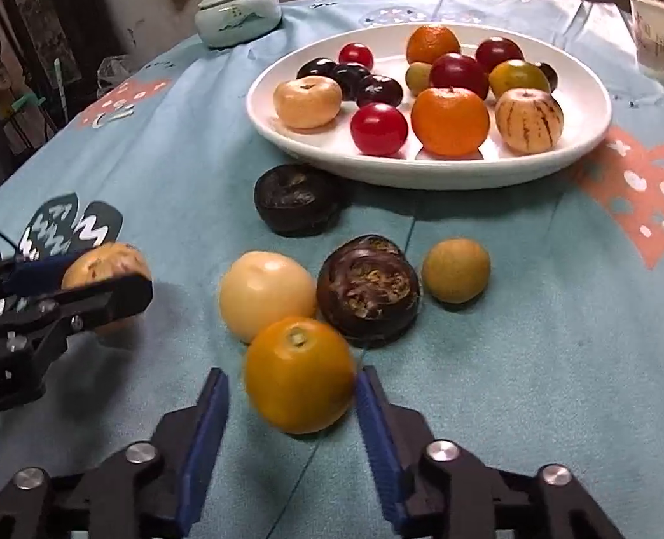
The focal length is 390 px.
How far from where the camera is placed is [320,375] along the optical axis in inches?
4.40

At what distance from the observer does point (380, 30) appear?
0.323 m

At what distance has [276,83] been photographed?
285mm

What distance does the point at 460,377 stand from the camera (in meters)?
0.135

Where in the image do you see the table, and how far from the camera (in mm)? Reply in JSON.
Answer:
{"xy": [585, 373], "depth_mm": 122}

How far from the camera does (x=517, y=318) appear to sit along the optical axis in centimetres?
14.5

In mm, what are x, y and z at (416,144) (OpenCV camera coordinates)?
(52, -75, 225)

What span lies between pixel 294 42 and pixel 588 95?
1.140ft

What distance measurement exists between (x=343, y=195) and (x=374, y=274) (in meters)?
0.072

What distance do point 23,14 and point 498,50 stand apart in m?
2.004

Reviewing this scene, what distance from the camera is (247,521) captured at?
11.2cm

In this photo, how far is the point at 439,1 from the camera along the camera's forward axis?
1.502 feet

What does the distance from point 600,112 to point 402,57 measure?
19.3 cm

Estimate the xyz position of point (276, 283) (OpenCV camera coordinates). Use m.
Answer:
(-0.020, 0.005, 0.143)

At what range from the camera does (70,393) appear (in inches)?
6.19

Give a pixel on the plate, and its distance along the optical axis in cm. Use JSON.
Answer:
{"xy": [426, 176], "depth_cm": 16.6}

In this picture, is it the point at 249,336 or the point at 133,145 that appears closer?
the point at 249,336

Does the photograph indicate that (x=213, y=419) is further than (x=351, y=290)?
No

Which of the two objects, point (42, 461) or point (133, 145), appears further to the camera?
point (133, 145)
